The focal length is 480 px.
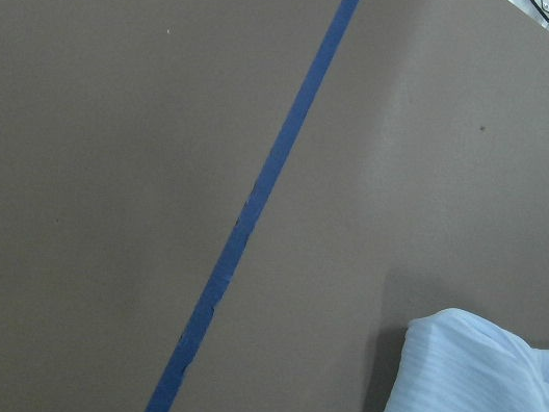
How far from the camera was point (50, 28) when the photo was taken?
238 millimetres

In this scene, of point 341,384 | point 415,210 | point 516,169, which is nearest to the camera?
point 341,384

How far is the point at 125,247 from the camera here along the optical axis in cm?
22.9

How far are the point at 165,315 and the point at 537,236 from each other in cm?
25.1

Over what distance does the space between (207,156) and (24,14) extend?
112mm

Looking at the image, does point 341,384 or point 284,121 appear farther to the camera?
point 284,121

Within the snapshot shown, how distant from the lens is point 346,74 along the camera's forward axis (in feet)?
0.976

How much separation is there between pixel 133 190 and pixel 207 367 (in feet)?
0.302

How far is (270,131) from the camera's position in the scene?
0.270m

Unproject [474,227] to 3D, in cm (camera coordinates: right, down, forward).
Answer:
(12.8, 1.4, 30.9)

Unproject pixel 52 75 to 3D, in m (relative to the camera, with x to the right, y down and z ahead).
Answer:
(-0.107, -0.063, 0.234)

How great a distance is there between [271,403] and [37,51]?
0.206 m

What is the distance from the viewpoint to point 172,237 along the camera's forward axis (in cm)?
23.8

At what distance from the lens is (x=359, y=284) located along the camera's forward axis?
27.0 centimetres

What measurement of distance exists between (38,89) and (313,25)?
0.161 meters

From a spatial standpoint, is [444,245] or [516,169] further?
[516,169]

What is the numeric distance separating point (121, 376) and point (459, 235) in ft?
0.694

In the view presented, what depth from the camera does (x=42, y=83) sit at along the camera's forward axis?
0.231m

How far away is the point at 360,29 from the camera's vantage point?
1.013 ft

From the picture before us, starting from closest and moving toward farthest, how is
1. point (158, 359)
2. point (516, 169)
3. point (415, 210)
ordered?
1. point (158, 359)
2. point (415, 210)
3. point (516, 169)

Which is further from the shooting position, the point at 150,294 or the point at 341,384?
the point at 341,384

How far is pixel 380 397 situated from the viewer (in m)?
0.260

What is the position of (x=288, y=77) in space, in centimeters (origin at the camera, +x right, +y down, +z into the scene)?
(0.8, -7.5, 28.2)
